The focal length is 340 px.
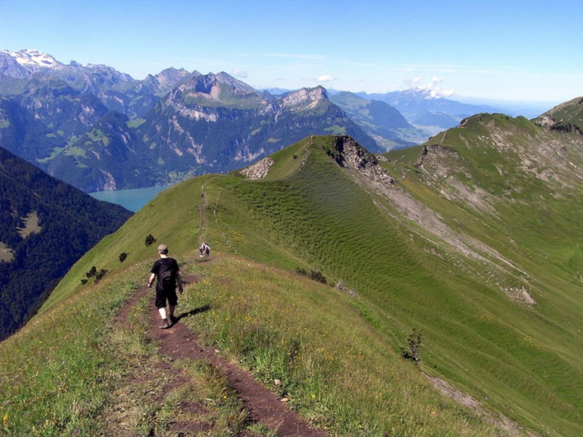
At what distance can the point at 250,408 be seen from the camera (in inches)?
347

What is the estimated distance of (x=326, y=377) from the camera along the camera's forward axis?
34.1 ft

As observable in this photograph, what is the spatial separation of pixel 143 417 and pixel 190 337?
4.65 metres

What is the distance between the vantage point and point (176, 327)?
1363cm

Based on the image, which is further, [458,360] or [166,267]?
[458,360]

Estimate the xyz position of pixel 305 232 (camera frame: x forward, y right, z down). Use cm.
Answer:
(6156, 256, 251)

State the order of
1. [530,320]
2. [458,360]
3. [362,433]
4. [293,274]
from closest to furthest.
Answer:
1. [362,433]
2. [293,274]
3. [458,360]
4. [530,320]

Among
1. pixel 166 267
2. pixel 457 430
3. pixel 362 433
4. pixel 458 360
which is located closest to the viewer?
pixel 362 433

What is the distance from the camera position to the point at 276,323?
13688 mm

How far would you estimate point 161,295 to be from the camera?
13.7 m

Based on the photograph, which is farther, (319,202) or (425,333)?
(319,202)

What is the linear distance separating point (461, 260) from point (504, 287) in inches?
440

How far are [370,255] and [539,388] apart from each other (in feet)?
102

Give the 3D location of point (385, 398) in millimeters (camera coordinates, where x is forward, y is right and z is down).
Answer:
(10477, 2939, 5619)

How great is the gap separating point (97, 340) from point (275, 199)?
2171 inches

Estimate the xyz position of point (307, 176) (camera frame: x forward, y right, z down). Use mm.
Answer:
(78125, 3665, -9819)

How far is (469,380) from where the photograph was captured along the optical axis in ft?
117

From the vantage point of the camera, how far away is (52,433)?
7.30m

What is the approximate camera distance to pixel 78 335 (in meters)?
12.2

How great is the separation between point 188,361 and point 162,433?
306 centimetres

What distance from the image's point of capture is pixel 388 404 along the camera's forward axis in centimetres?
1005

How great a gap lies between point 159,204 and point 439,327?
6410 centimetres

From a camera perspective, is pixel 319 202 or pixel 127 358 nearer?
pixel 127 358
